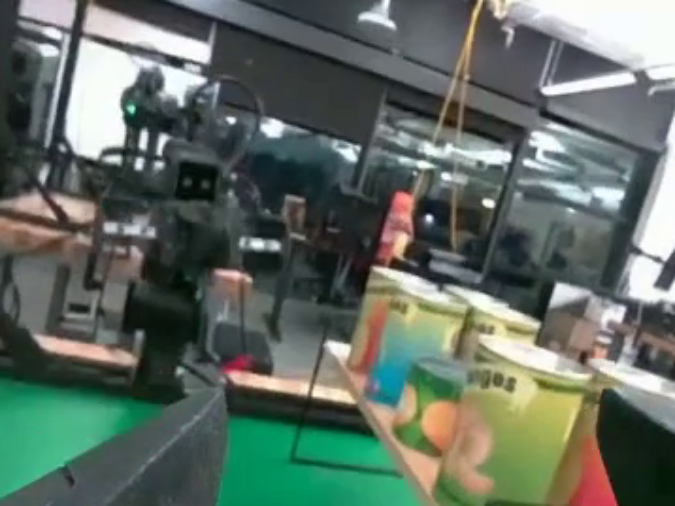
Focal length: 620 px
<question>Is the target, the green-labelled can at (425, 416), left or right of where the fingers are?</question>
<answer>right</answer>
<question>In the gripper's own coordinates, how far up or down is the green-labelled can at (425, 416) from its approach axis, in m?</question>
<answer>down 0.157m</answer>
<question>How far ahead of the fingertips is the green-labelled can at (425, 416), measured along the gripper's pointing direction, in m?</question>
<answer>around 0.288m</answer>
